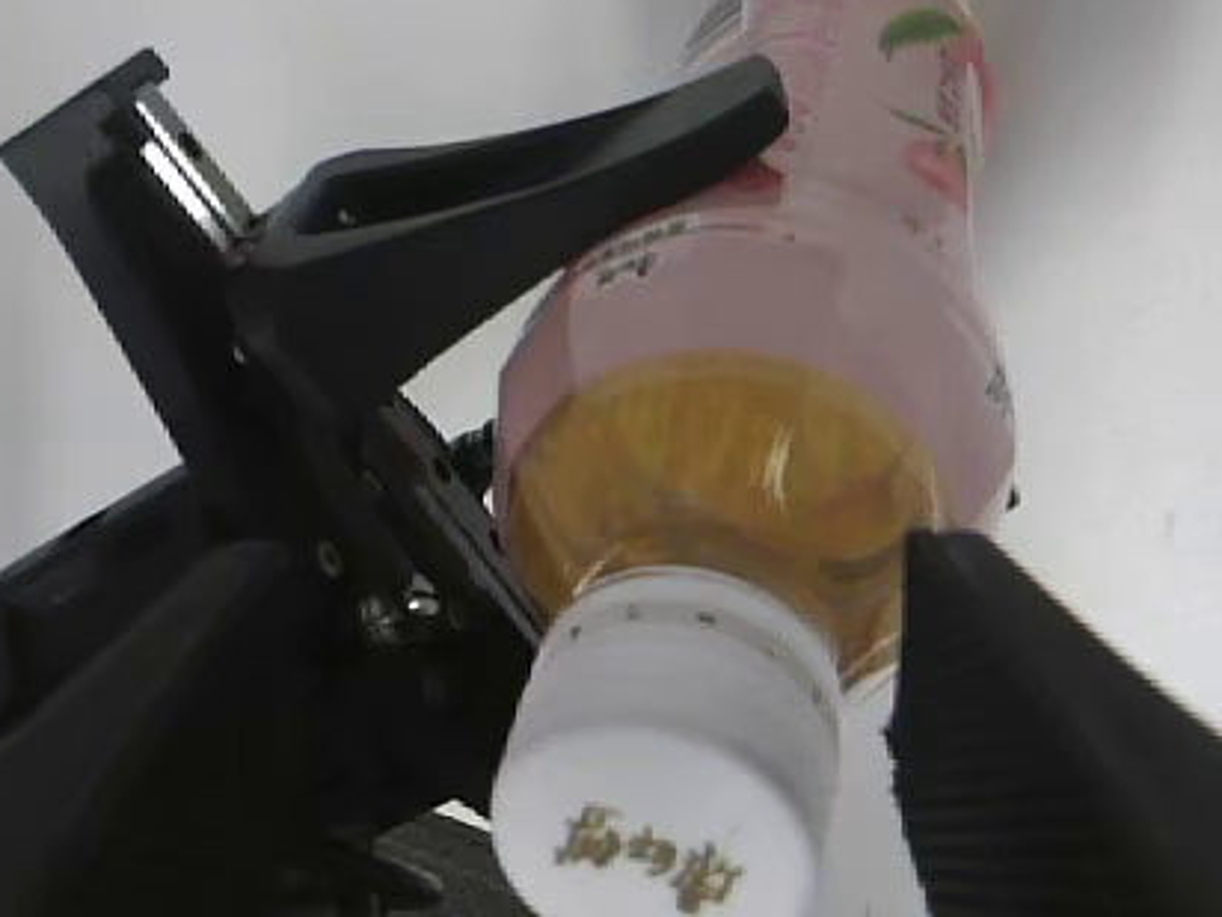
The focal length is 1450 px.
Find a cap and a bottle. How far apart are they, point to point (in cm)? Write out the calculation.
Cap: pixel (668, 767), depth ≈ 10.7 cm
Bottle: pixel (754, 393), depth ≈ 13.6 cm
Gap across the image ≈ 2.8 cm
Depth gap = 13.6 - 10.7 = 2.9 cm
Straight-line distance = √(gap across the image² + depth gap²) = √(2.8² + 2.9²) = 4.0 cm
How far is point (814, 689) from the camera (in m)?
0.116
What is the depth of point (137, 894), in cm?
8.5
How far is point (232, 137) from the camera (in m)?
0.381
